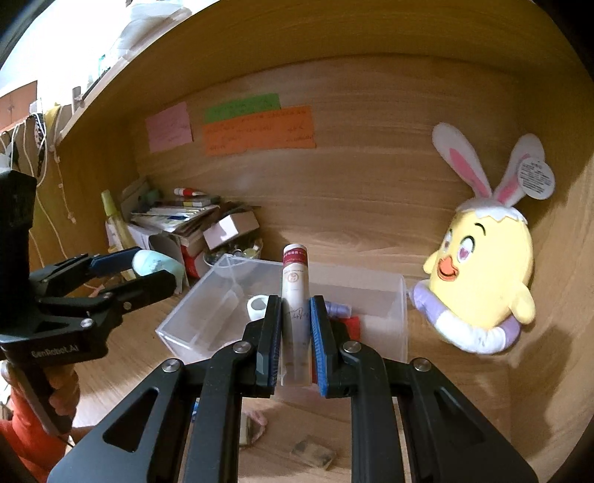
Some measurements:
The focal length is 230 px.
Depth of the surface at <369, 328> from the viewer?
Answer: Estimated at 28.7 cm.
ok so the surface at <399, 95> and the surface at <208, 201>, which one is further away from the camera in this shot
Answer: The surface at <208, 201> sits farther back.
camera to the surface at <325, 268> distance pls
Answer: 28.9 cm.
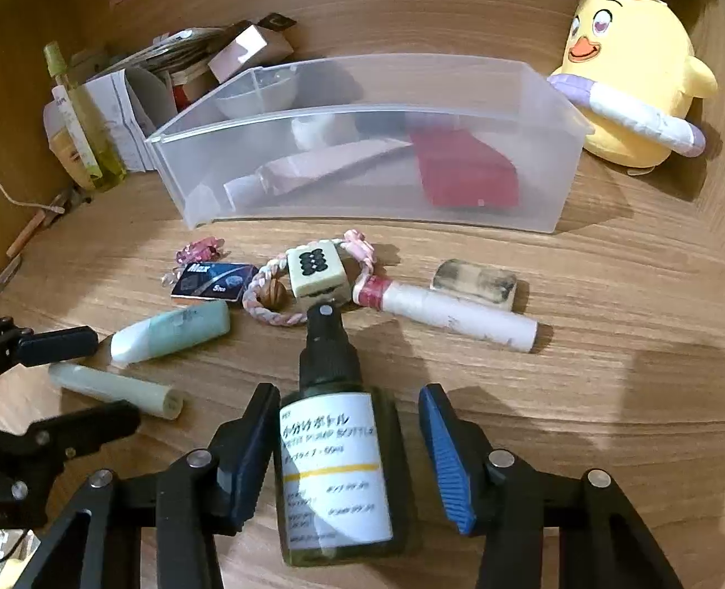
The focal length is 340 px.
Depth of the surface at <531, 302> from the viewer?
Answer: Estimated at 15.6 cm.
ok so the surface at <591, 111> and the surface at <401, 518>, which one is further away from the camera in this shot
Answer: The surface at <591, 111> sits farther back.
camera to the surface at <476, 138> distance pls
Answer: 14.9 cm.
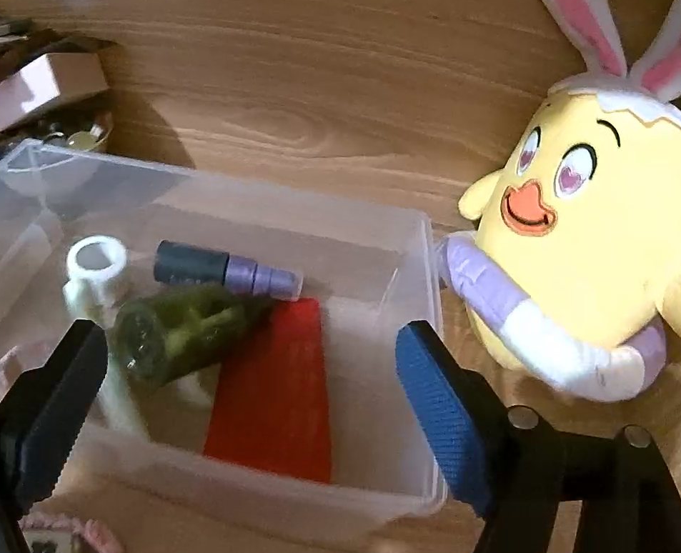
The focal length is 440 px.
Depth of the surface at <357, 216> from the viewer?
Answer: Estimated at 24.7 cm.
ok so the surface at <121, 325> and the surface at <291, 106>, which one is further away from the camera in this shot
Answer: The surface at <291, 106> sits farther back.
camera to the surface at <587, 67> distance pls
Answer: 23.7 cm.
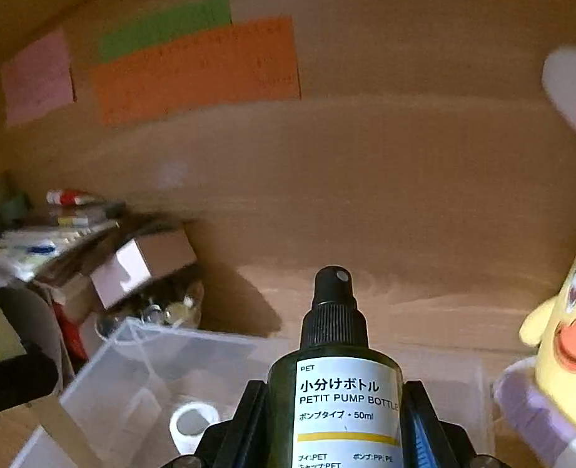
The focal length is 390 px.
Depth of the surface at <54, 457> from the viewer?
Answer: Estimated at 18.3 cm.
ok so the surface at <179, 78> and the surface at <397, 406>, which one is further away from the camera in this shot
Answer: The surface at <179, 78> sits farther back.
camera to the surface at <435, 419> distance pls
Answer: 8.4 cm.
